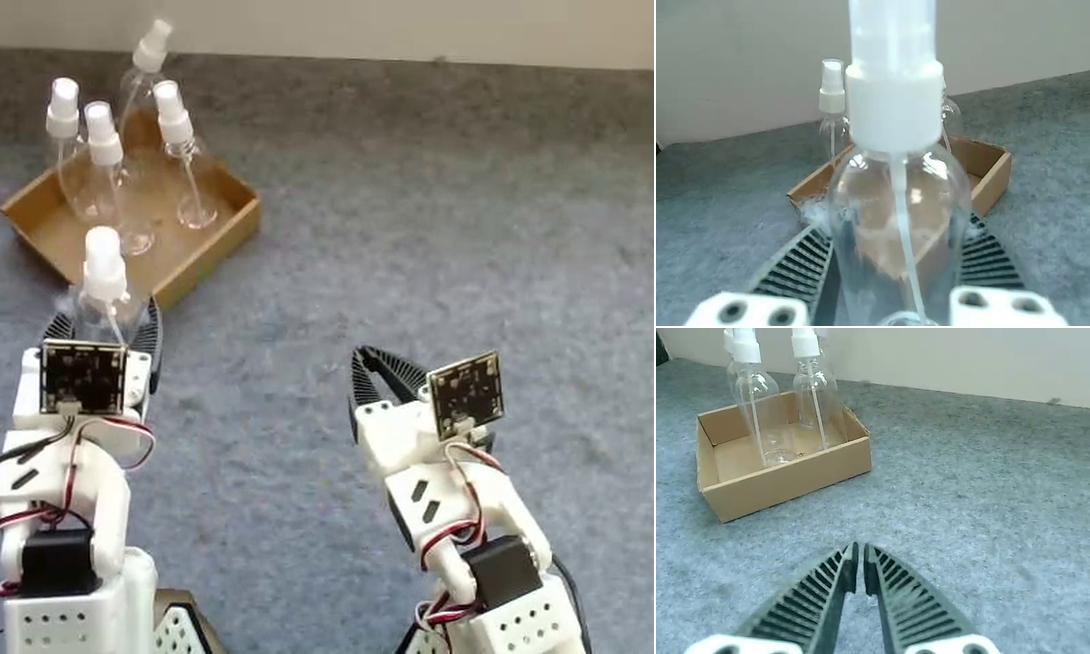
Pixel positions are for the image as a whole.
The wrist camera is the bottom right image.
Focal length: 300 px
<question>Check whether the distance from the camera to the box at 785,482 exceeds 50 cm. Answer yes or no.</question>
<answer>No</answer>
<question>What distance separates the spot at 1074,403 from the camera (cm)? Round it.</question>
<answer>The spot at 1074,403 sits about 38 cm away.</answer>
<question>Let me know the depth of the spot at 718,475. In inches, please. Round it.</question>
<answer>Roughly 13 in from the viewpoint.</answer>
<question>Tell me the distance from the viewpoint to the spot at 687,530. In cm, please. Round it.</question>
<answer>Estimated at 27 cm.</answer>
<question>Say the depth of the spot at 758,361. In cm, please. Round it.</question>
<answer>Its depth is about 27 cm.</answer>
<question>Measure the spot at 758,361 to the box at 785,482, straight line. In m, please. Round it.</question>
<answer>Somewhere around 0.11 m.</answer>
